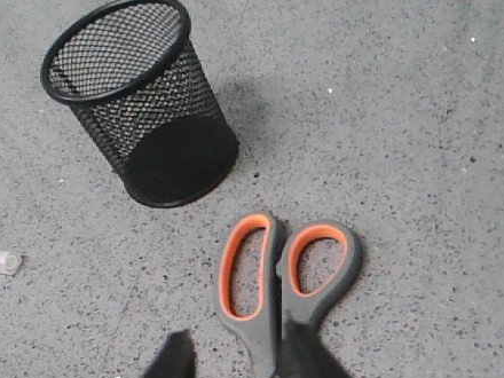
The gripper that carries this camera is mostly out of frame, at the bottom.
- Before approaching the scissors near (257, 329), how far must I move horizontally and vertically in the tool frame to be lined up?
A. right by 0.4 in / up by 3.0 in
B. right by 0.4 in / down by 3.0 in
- B. right by 0.4 in / down by 3.0 in
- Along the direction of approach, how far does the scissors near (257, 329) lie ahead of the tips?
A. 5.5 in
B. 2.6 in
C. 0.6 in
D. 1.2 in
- A. 5.5 in
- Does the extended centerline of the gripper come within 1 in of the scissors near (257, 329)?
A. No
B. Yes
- A. No
